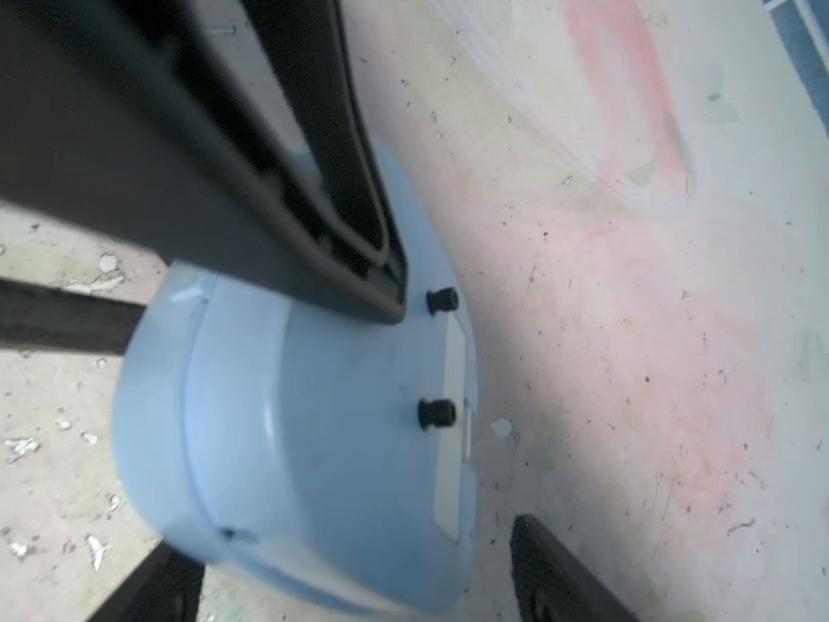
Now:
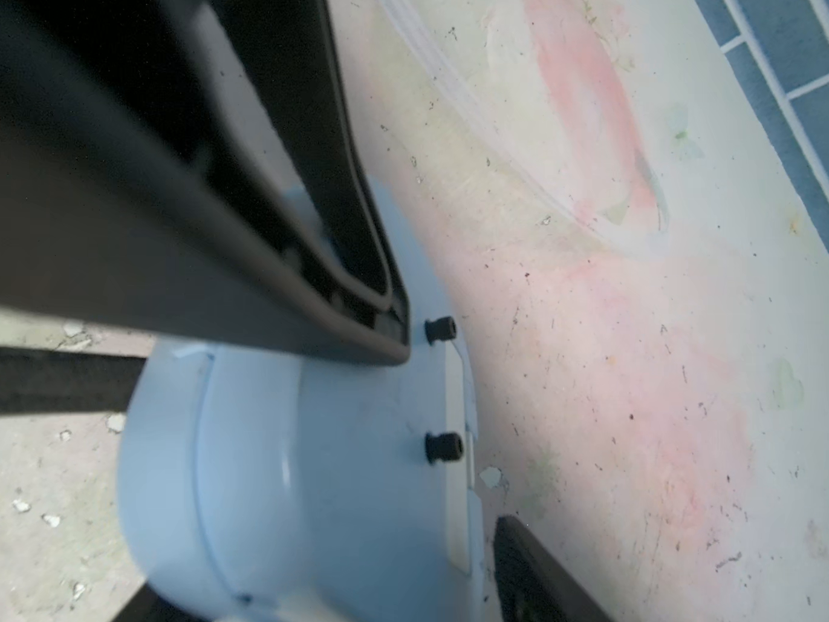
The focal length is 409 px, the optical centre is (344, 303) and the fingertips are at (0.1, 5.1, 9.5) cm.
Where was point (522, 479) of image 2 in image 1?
[533, 432]
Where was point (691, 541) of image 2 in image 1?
[703, 504]
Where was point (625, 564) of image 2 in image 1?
[634, 520]
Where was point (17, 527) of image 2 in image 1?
[60, 443]
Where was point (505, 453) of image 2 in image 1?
[517, 406]
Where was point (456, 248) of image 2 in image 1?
[474, 204]
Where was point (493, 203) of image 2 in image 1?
[513, 161]
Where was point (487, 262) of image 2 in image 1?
[505, 219]
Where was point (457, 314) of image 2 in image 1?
[470, 274]
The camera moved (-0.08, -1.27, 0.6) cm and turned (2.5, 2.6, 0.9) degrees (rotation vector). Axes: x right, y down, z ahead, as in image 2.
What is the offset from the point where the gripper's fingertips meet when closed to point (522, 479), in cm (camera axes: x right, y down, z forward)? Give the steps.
Same point in image 1: (533, 432)
Lens distortion: small, but non-square pixels can throw off triangulation
Depth by eye ≈ 20.1 cm
Right of the camera ≈ 8.7 cm
Down from the camera ≈ 8.1 cm
From the fingertips = (right, down, depth) - fingertips = (8.7, 8.1, 20.1) - (0.1, 5.1, 9.5) = (8.6, 3.0, 10.6) cm
Is that point where the fingertips would close? no
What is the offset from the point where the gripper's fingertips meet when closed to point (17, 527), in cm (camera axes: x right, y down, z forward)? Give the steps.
Same point in image 1: (60, 443)
Lens distortion: small
Without the rotation = (60, 443) rotated by (-2.5, -2.6, -0.9) degrees = (29, 473)
Shift in y = 473 - 527 = -54 px
Pixels from centre = 473 - 303 = 170 px
Depth = (focal length · move down - pixels from centre · move ahead) / shift = (409 · (-1.27) - 170 · 0.6) / (-54) = (-519.43 - 102) / (-54) = -621.43 / (-54) = 11.5 cm
Right of the camera ≈ -9.3 cm
Down from the camera ≈ 5.9 cm
From the fingertips = (right, down, depth) - fingertips = (-9.3, 5.9, 11.5) - (0.1, 5.1, 9.5) = (-9.4, 0.8, 2.0) cm
Is that point where the fingertips would close? no
